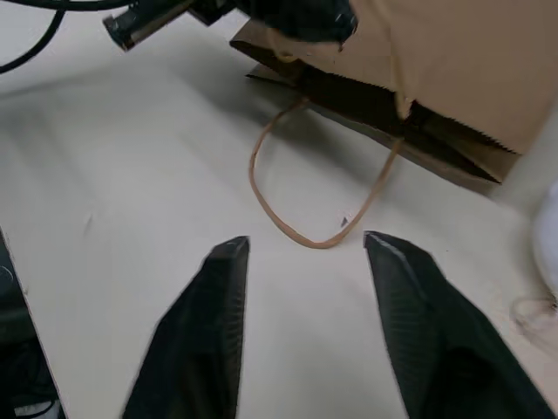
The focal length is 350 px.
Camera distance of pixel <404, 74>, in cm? I'd estimate 18.1cm.
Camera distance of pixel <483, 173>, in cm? I'd estimate 19.7cm.
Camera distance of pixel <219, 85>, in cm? I'd estimate 25.5cm.
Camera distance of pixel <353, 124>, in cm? I'd estimate 22.9cm.
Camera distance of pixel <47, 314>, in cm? I'd estimate 17.1cm.
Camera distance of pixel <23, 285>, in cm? I'd estimate 18.2cm.
